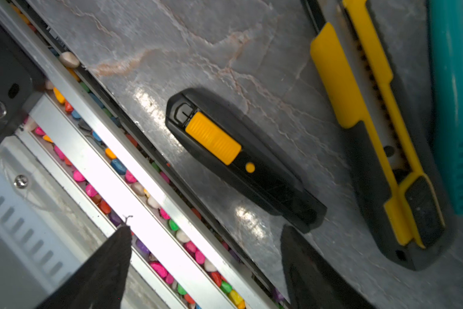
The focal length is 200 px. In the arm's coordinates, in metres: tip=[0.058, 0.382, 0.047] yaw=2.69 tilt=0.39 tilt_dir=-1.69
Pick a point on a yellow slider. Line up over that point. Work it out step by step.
Yellow slider: pixel (213, 138)
Going straight down, the gripper lands at: (211, 203)
Error right in the image: about 0.002 m
Error up in the image: about 0.043 m
Image right, in the arm's axes = (cos(yaw), sin(yaw)) = (cos(2.69), sin(2.69)) = (-0.900, 0.436)
Image up, in the arm's axes = (-sin(yaw), cos(yaw)) = (-0.436, -0.900)
Move = error right * image right + error up * image up = 0.002 * (-0.900, 0.436) + 0.043 * (-0.436, -0.900) = (-0.021, -0.038) m
Target = tip + move = (0.058, 0.382) + (-0.021, -0.038) = (0.037, 0.344) m
Distance to move = sqrt((-0.021)^2 + (-0.038)^2) = 0.043 m
Lined up before the move (within 0.02 m)? 0.043 >= 0.02, so no
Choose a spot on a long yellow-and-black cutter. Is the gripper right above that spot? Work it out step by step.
Long yellow-and-black cutter: pixel (374, 125)
Going straight down, the gripper lands at: (211, 203)
Error right in the image: about 0.084 m
Error up in the image: about 0.051 m
Image right, in the arm's axes = (cos(yaw), sin(yaw)) = (cos(2.69), sin(2.69)) = (-0.900, 0.436)
Image up, in the arm's axes = (-sin(yaw), cos(yaw)) = (-0.436, -0.900)
Move = error right * image right + error up * image up = 0.084 * (-0.900, 0.436) + 0.051 * (-0.436, -0.900) = (-0.098, -0.009) m
Target = tip + move = (0.058, 0.382) + (-0.098, -0.009) = (-0.040, 0.373) m
Distance to move = sqrt((-0.098)^2 + (-0.009)^2) = 0.098 m
Lined up (within 0.02 m)? 0.098 >= 0.02, so no
